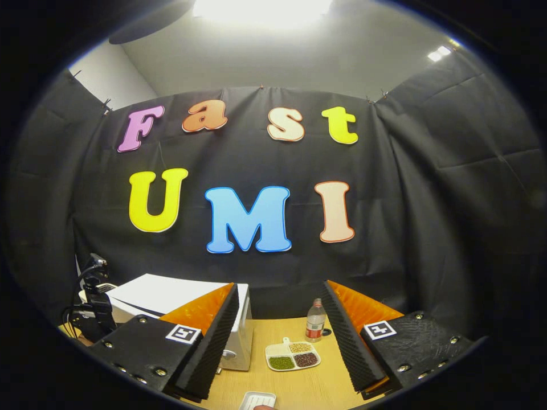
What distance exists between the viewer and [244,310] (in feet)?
1.400

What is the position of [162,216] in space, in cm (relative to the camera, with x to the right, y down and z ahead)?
(-50.1, 5.7, 70.7)

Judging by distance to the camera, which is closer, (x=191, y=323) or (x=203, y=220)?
(x=191, y=323)

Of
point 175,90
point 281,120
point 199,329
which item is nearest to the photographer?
point 199,329

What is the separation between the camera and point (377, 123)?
2.714 ft

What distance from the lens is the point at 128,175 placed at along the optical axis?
27.60 inches

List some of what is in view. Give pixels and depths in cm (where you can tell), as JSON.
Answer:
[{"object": "small white tray", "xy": [257, 400]}, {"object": "plastic bottle", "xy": [315, 322], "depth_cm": 45.4}, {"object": "microwave", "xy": [166, 293], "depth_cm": 41.5}]

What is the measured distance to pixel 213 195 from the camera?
0.753 meters

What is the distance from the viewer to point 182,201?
73.1 centimetres

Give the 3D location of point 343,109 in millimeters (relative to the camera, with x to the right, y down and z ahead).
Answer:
(399, -631, 858)

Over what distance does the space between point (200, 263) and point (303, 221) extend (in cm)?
49.7

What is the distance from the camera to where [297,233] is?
76.7cm

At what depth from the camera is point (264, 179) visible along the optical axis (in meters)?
0.783

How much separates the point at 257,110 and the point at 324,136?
0.376 meters

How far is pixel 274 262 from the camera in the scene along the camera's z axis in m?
0.739

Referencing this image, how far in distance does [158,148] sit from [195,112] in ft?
0.932

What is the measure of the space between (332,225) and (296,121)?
0.613m

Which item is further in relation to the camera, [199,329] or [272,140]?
[272,140]
